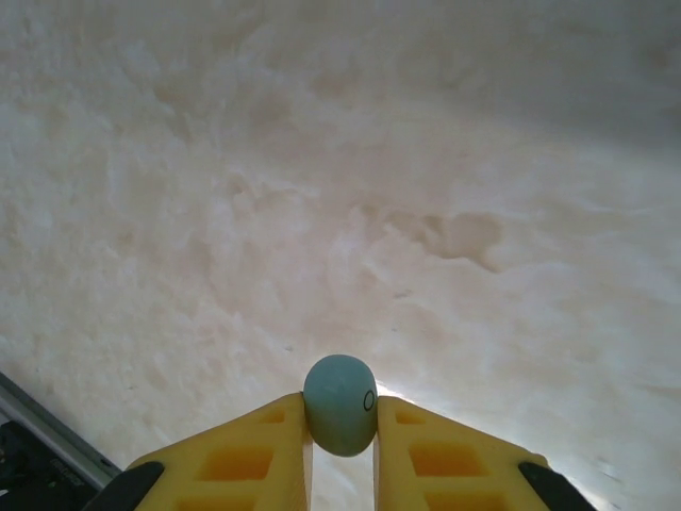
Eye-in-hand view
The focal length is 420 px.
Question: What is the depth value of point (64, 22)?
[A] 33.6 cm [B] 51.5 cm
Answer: A

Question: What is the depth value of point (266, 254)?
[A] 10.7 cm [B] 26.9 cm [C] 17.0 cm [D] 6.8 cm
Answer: B

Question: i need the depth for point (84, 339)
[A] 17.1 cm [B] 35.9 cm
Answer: B

